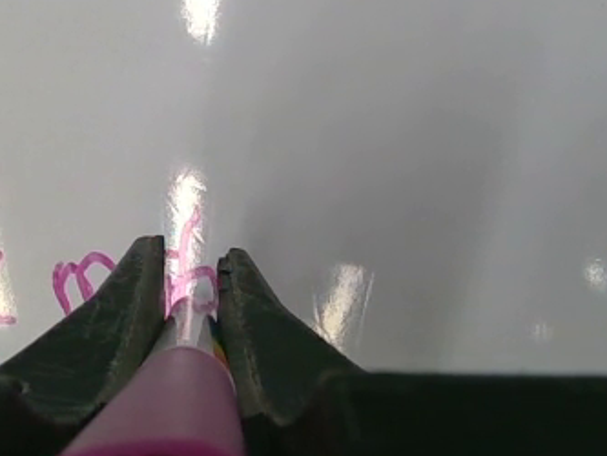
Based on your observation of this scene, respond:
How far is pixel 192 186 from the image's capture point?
0.192 m

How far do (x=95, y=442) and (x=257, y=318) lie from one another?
54 mm

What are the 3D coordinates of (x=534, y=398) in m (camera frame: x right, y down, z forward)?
(0.011, 0.008, 0.037)

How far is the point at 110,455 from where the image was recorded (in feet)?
0.162

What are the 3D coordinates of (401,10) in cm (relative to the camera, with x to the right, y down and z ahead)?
(2.3, -5.1, 16.9)

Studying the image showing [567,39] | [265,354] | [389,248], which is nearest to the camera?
[265,354]

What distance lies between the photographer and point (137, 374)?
0.080 m

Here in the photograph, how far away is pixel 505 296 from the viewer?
0.189m

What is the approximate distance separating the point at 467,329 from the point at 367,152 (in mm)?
53

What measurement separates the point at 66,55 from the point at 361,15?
0.260 feet

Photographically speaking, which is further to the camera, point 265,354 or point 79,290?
point 79,290

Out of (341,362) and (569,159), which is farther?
(569,159)

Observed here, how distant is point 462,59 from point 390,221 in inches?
1.72

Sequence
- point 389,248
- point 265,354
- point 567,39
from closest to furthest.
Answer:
1. point 265,354
2. point 567,39
3. point 389,248

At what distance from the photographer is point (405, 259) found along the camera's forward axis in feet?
0.625

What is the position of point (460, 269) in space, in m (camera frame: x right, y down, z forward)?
(0.039, 0.010, 0.189)

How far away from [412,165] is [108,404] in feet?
0.420

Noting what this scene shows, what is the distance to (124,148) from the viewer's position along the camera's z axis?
19.1cm

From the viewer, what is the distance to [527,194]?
7.10 inches

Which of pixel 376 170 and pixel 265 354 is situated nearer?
pixel 265 354

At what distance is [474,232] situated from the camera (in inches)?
7.30

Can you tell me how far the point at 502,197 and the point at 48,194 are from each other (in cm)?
12.3

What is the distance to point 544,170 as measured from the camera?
7.01 inches
